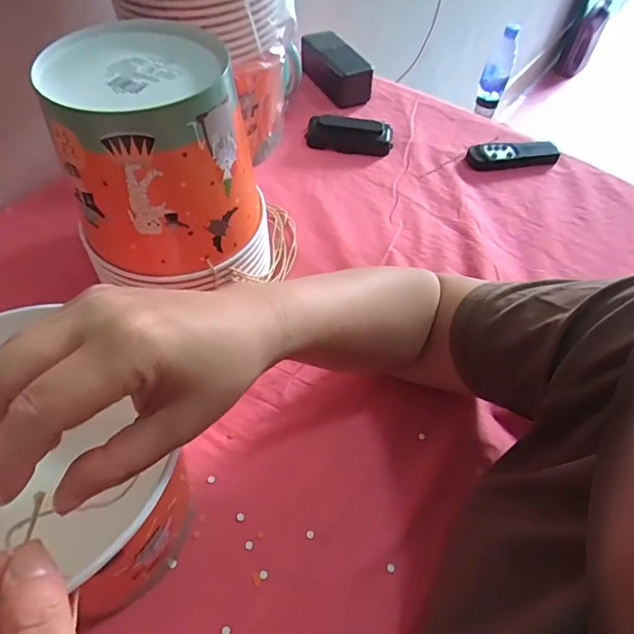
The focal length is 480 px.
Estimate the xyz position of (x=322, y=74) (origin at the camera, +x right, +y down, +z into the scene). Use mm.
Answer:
(8, -337, 668)

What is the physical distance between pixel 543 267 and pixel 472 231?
0.271 ft

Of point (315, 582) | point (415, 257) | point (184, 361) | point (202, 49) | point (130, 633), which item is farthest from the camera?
point (415, 257)

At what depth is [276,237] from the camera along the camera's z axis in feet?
1.664

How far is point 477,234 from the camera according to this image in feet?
1.678

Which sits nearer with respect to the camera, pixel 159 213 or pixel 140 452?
pixel 140 452

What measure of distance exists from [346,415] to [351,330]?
0.387ft

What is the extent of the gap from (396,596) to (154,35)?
0.440 metres

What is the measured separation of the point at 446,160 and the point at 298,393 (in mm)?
378

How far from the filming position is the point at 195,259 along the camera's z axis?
0.379 meters

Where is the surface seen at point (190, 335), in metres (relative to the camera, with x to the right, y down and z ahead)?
(-0.050, 0.007, 0.189)

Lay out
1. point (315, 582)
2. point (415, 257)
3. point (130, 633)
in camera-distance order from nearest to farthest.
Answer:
1. point (130, 633)
2. point (315, 582)
3. point (415, 257)

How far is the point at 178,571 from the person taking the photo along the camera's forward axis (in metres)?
0.320

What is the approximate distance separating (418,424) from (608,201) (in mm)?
400

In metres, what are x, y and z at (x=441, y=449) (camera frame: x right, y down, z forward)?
(0.098, 0.103, 0.377)

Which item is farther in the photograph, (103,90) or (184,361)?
(103,90)

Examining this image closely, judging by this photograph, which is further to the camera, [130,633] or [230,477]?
[230,477]

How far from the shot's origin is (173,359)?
0.594 ft

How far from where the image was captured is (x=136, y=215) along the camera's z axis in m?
0.342

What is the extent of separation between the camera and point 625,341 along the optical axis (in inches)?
9.64

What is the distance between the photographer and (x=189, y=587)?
1.029ft

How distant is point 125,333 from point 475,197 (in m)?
0.492

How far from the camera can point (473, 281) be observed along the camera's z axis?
14.86 inches
